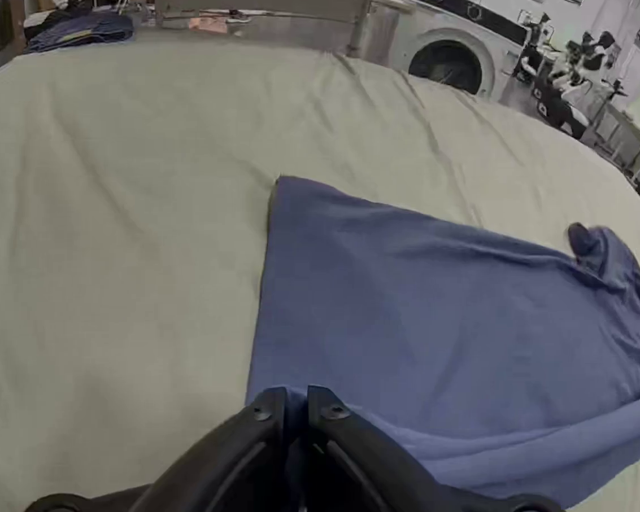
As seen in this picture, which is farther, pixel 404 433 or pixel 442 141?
pixel 442 141

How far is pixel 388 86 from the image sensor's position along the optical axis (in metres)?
0.623

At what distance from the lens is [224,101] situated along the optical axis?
409mm

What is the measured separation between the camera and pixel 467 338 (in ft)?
0.866

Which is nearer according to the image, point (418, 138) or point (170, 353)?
point (170, 353)

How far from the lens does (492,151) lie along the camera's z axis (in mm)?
530

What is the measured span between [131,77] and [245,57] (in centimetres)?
24.2

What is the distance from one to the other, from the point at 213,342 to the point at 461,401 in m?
0.195

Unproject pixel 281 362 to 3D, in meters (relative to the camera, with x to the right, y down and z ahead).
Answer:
(-0.026, 0.073, 0.210)

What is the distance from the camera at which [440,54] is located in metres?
1.155

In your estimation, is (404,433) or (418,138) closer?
(404,433)

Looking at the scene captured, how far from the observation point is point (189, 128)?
0.346 meters

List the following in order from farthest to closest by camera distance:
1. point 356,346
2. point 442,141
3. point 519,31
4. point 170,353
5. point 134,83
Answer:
point 519,31
point 442,141
point 134,83
point 356,346
point 170,353

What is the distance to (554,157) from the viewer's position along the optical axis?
641 millimetres

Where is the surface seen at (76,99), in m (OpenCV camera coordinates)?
(-0.351, -0.231, 0.342)

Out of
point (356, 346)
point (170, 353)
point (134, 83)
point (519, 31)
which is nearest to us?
point (170, 353)

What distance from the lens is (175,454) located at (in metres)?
0.155

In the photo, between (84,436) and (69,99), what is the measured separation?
1.491ft

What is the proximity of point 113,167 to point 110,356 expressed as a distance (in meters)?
0.202

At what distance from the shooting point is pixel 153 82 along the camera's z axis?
407mm

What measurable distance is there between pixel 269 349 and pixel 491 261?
26.2cm

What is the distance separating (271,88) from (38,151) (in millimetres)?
358

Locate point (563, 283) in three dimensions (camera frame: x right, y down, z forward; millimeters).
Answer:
(322, 38, 349)
